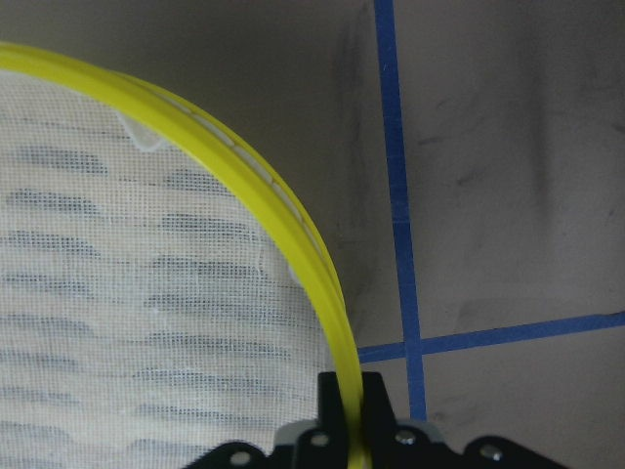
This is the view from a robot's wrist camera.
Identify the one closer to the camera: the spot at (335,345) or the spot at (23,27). The spot at (335,345) sits closer.
